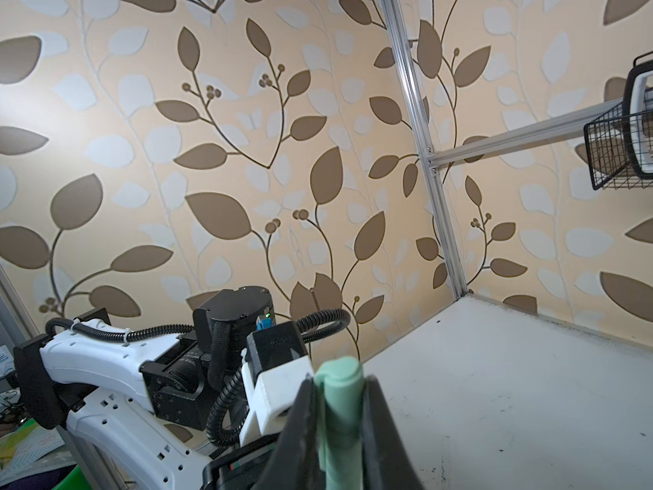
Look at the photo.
**Question:** From the camera, how far is the spot at <618, 201> in cm?
**Answer:** 47.0 cm.

**Question:** what depth is the spot at <574, 395> at
(Unit: cm)
**Answer:** 45.9 cm.

**Question:** Looking at this photo, what's the depth of the spot at <540, 121> in cm?
**Answer:** 53.7 cm.

**Question:** I need to know: is the spot at <349, 109> over 100 cm from the camera? Yes or no?
**Answer:** No.

